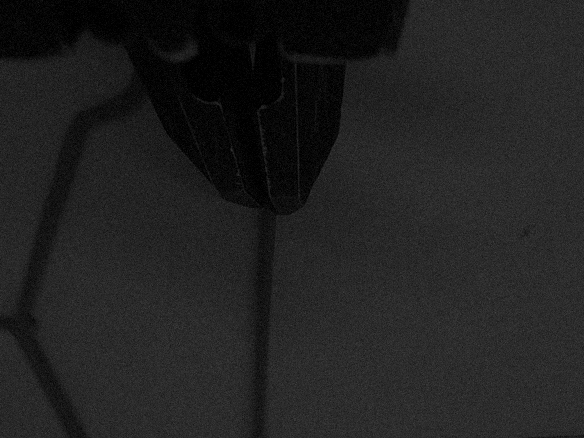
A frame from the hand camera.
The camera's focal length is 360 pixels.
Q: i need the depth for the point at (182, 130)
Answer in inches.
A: 2.6 inches
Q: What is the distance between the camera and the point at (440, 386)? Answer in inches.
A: 5.0 inches
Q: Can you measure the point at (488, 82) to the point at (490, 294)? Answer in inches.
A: 2.6 inches
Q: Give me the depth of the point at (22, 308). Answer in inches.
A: 4.4 inches
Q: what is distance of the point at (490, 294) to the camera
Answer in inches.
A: 4.6 inches
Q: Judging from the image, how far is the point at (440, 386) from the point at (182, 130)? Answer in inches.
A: 4.8 inches
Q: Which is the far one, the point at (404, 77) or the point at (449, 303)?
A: the point at (449, 303)
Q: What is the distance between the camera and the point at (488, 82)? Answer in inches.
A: 3.9 inches
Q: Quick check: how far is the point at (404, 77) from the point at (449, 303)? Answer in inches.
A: 2.9 inches
